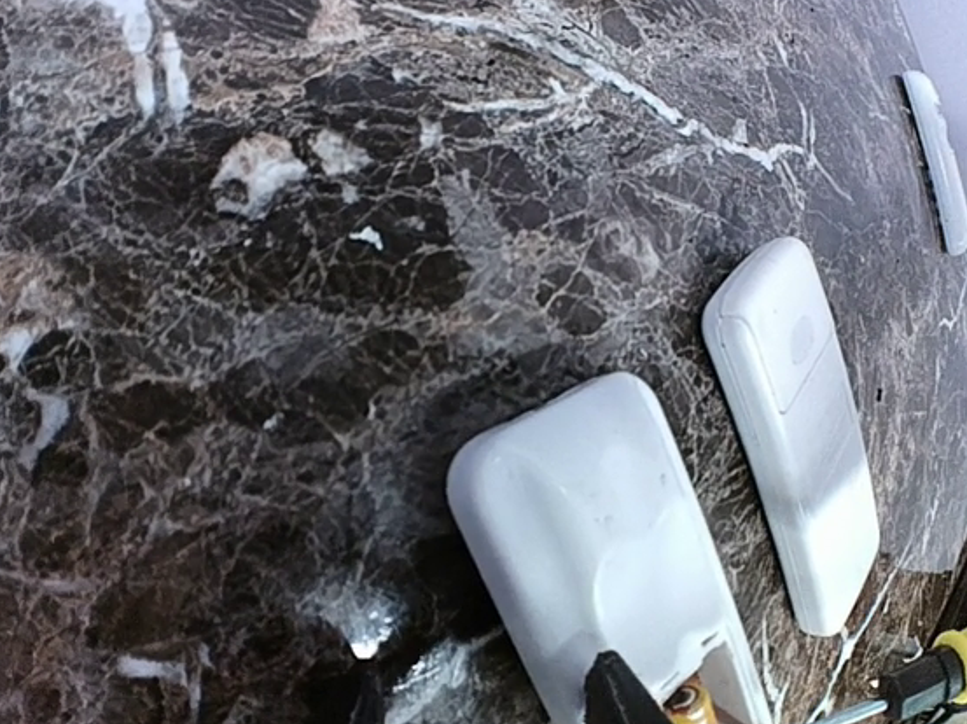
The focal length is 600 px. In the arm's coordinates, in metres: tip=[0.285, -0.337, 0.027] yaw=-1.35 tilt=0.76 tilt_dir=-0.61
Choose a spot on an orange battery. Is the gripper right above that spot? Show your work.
Orange battery: pixel (691, 712)
Where the gripper would land: (440, 654)
Offset right in the image ~ 0.041 m
Offset up in the image ~ -0.017 m
Image right, in the arm's axes = (cos(yaw), sin(yaw)) = (cos(-1.35), sin(-1.35)) = (0.219, -0.976)
Image up, in the arm's axes = (-sin(yaw), cos(yaw)) = (0.976, 0.219)
Move = offset right * image right + offset up * image up = 0.041 * (0.219, -0.976) + (-0.017) * (0.976, 0.219) = (-0.008, -0.044) m
Target = tip + move = (0.285, -0.337) + (-0.008, -0.044) = (0.277, -0.381) m
Distance to move = sqrt((-0.008)**2 + (-0.044)**2) = 0.045 m
Lined up (within 0.02 m)? 0.045 >= 0.02, so no
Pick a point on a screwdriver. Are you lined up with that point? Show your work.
Screwdriver: pixel (945, 663)
Where the gripper would land: (440, 654)
Offset right in the image ~ 0.087 m
Offset up in the image ~ -0.017 m
Image right, in the arm's axes = (cos(yaw), sin(yaw)) = (cos(-1.35), sin(-1.35)) = (0.219, -0.976)
Image up, in the arm's axes = (-sin(yaw), cos(yaw)) = (0.976, 0.219)
Move = offset right * image right + offset up * image up = 0.087 * (0.219, -0.976) + (-0.017) * (0.976, 0.219) = (0.002, -0.089) m
Target = tip + move = (0.285, -0.337) + (0.002, -0.089) = (0.287, -0.426) m
Distance to move = sqrt(0.002**2 + (-0.089)**2) = 0.089 m
Lined up (within 0.02 m)? 0.089 >= 0.02, so no
